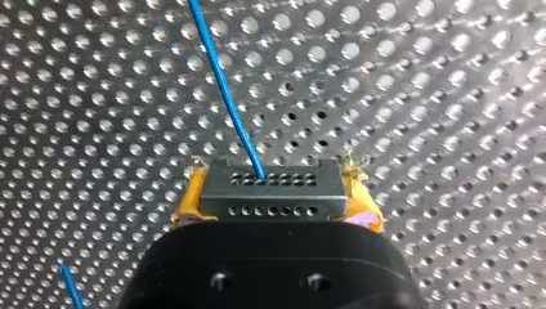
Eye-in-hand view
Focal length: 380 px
- Is the spot at (348, 18) at a shallower depth than the spot at (202, 214)? (yes/no)
- No.
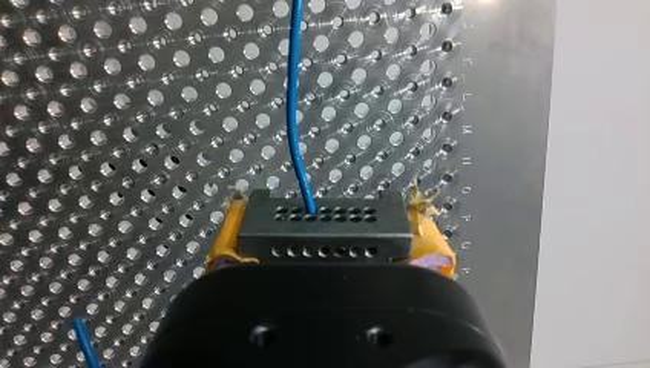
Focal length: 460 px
- Is the desk near (115, 115) at a shallower depth than the spot at (621, 249)? (yes/no)
- Yes.
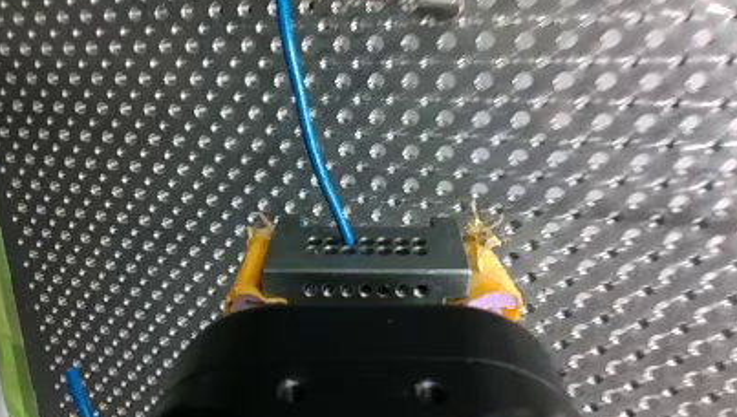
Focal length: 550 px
- Is the spot at (715, 216) at a shallower depth than the connector near (363, 260)? (yes/no)
- No.
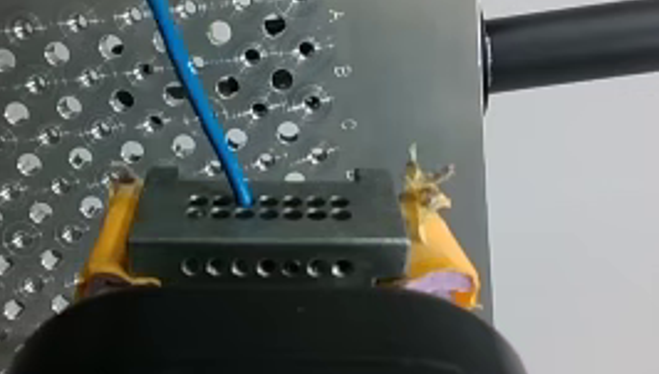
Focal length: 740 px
- Is the dark connector near (258, 226) at a shallower depth than the black rod near (635, 30)? (yes/no)
- Yes.
